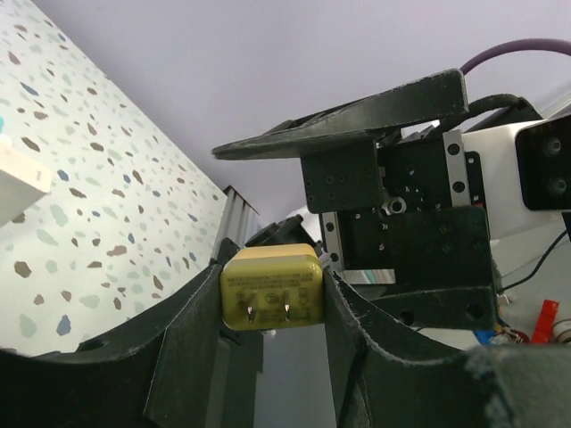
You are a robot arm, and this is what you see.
Query: depth of pixel x=63, y=309
Result: Around 30.6 cm.
Query: Pixel x=472, y=20 is how far from the camera?
Result: Around 63.6 cm.
Query: Estimate the camera's range to pixel x=139, y=210.
Result: Depth: 47.5 cm.
Query: Figure out whether pixel x=507, y=27 or pixel x=51, y=35 is nearer the camera.
Result: Pixel x=51, y=35, by the look of it.
Query: Say the depth of pixel x=542, y=291.
Result: Maybe 250.6 cm.
